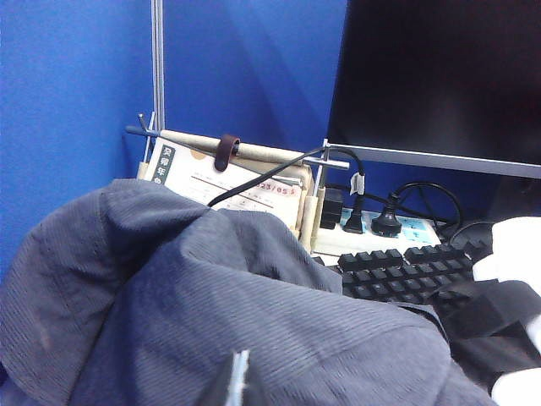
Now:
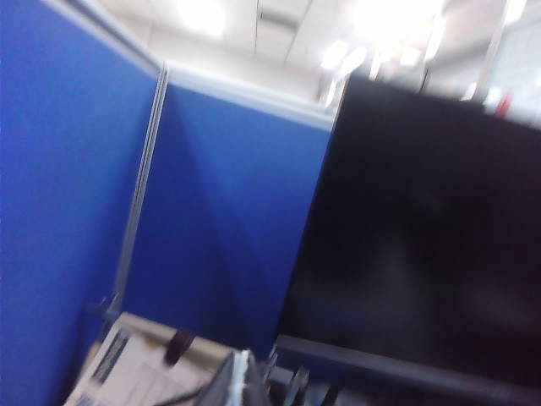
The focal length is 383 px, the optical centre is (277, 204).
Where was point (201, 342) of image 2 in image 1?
[250, 144]
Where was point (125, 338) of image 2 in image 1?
[172, 150]
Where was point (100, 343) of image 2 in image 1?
[148, 160]
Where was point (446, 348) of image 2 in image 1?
[521, 134]
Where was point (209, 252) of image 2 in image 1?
[244, 78]
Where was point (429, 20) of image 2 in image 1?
out of view
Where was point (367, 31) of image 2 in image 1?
out of view
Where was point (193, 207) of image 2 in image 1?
[219, 25]
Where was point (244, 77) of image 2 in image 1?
out of view
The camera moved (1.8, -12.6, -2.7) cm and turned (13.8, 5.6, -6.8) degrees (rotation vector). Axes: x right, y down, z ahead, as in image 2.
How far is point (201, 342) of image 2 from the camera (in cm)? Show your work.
Match in image 1: (250, 144)
Lens distortion: small
With the camera's turn undone = (250, 144) rotated by (-13.8, -5.6, 6.8) degrees = (214, 231)
Parallax in y = 231 - 342 = -111 px
Pixels from centre = 231 - 204 = 27 px
Depth = (focal length × move down - pixels from centre × move ahead) / parallax = (383 × (-12.6) - 27 × (-2.7)) / (-111) = (-4825.8 - (-72.9)) / (-111) = -4752.9 / (-111) = 42.8 cm
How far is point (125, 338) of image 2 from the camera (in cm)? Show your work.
Match in image 1: (172, 150)
Lens distortion: small
With the camera's turn undone = (172, 150) rotated by (-13.8, -5.6, 6.8) degrees = (133, 228)
Parallax in y = 228 - 338 = -110 px
Pixels from centre = 228 - 204 = 24 px
Depth = (focal length × move down - pixels from centre × move ahead) / parallax = (383 × (-12.6) - 24 × (-2.7)) / (-110) = (-4825.8 - (-64.8)) / (-110) = -4761 / (-110) = 43.3 cm
